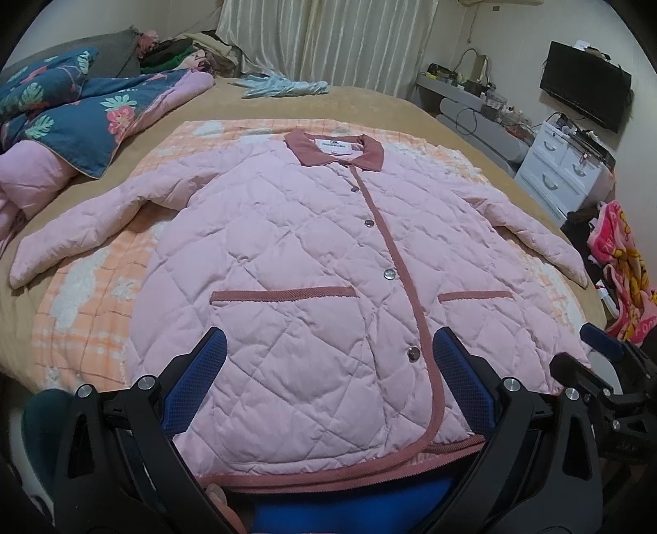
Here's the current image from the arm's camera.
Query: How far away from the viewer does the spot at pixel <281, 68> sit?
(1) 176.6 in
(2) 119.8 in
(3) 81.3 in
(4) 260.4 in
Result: (3) 81.3 in
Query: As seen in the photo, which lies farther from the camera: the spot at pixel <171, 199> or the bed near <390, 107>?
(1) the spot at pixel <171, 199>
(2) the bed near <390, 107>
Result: (2) the bed near <390, 107>
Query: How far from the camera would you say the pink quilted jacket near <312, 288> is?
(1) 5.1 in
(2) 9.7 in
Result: (2) 9.7 in
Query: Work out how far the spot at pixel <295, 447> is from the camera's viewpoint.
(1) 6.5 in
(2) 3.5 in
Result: (1) 6.5 in
